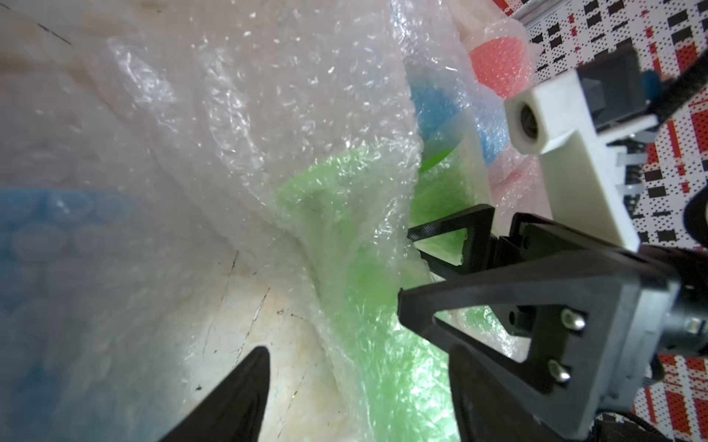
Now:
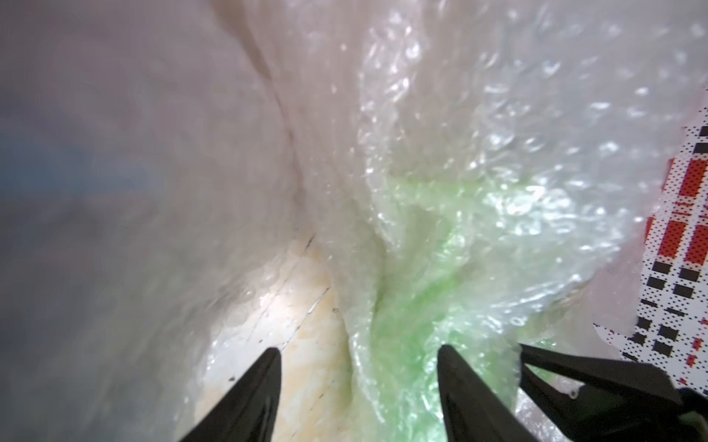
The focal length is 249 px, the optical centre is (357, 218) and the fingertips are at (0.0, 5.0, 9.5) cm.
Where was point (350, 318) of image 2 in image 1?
[304, 311]
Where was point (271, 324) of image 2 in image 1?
[221, 336]
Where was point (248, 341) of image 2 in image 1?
[204, 353]
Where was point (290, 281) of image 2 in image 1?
[227, 297]
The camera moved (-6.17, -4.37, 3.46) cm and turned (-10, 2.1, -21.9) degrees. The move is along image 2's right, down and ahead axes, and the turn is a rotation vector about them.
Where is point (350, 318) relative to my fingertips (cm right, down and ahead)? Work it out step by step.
Same point in image 1: (304, 311)
Lens distortion: small
With the camera's turn undone = (304, 311) rotated by (10, -2.1, 21.9) degrees = (275, 239)
Parallax in y = 239 - 318 = -79 px
Pixels from centre = 239 - 218 = 21 px
Depth = (focal length · move down - pixels from centre · move ahead) / parallax = (249 · (-4.37) - 21 · 3.46) / (-79) = (-1088.13 - 72.66) / (-79) = -1160.79 / (-79) = 14.7 cm
Right of the camera ≈ -0.4 cm
Down from the camera ≈ 5.6 cm
From the fingertips = (right, down, depth) - fingertips = (-0.4, 5.6, 14.7) - (0.0, 5.0, 9.5) = (-0.4, 0.6, 5.2) cm
Would closing now pinch that exact spot? no
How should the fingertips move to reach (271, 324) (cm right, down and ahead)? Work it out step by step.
Same point in image 1: (221, 336)
Lens distortion: small
With the camera's turn undone = (221, 336) rotated by (10, -2.1, 21.9) degrees = (190, 231)
Parallax in y = 231 - 324 = -93 px
Pixels from centre = 231 - 218 = 13 px
Depth = (focal length · move down - pixels from centre · move ahead) / parallax = (249 · (-4.37) - 13 · 3.46) / (-93) = (-1088.13 - 44.98) / (-93) = -1133.11 / (-93) = 12.2 cm
Right of the camera ≈ -4.3 cm
Down from the camera ≈ 4.9 cm
From the fingertips = (right, down, depth) - fingertips = (-4.3, 4.9, 12.2) - (0.0, 5.0, 9.5) = (-4.3, -0.1, 2.7) cm
Would closing now pinch that exact spot? no
